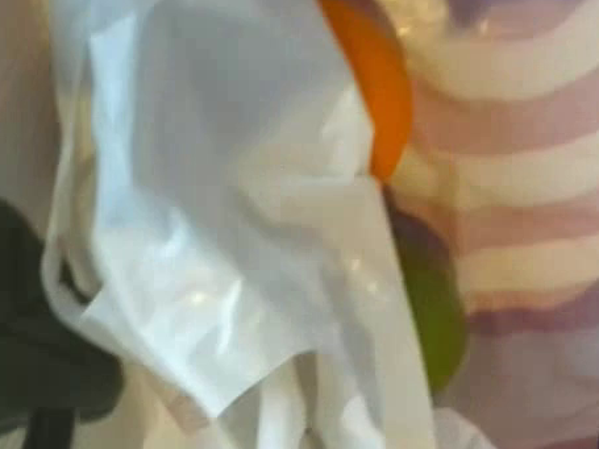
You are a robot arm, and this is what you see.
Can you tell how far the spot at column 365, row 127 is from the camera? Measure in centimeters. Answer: 26 centimeters
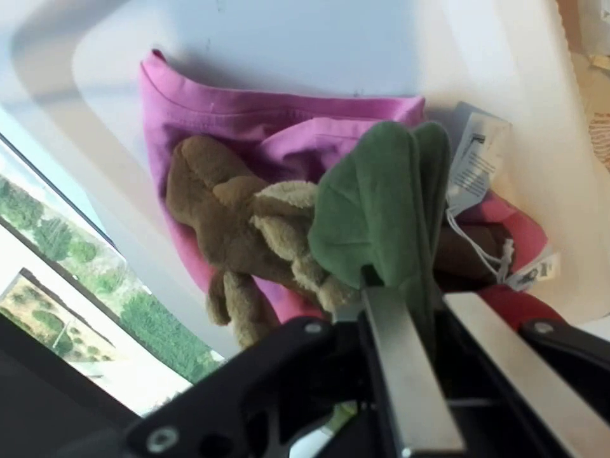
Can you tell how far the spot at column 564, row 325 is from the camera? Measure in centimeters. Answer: 12 centimeters
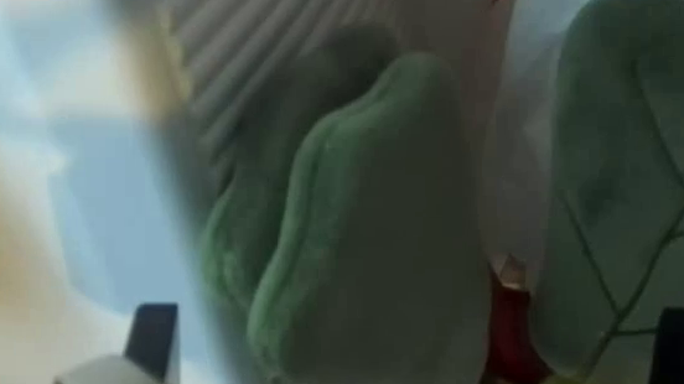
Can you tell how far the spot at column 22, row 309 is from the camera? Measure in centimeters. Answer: 18 centimeters
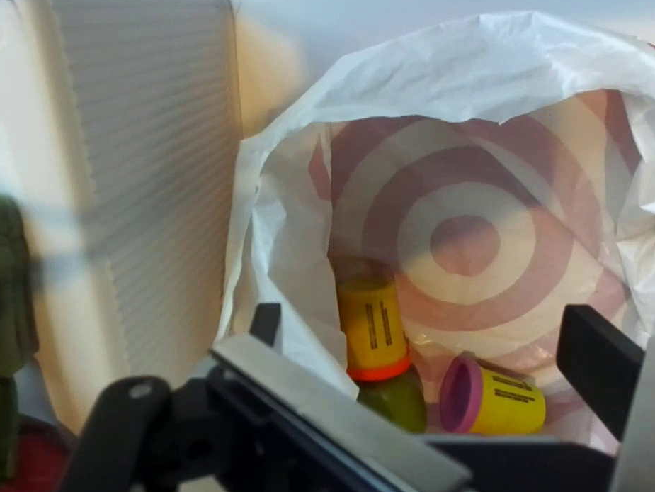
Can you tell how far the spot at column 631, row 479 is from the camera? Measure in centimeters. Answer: 8 centimeters
